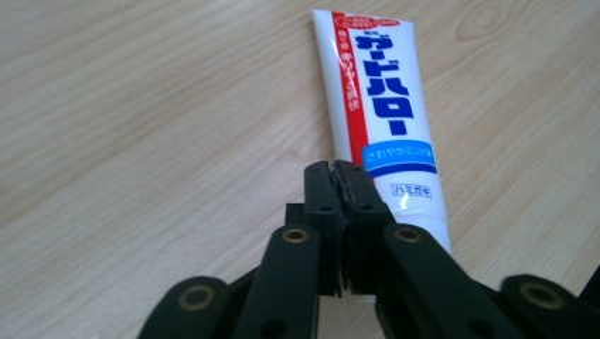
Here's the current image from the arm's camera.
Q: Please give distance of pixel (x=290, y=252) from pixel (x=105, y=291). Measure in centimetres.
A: about 9.5 cm
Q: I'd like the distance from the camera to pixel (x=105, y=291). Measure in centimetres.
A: about 11.9 cm
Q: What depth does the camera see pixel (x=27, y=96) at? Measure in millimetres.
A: about 144 mm
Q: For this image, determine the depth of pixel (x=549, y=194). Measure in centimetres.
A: about 15.6 cm
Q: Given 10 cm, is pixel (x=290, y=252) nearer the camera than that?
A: yep
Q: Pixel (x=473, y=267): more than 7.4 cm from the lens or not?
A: yep
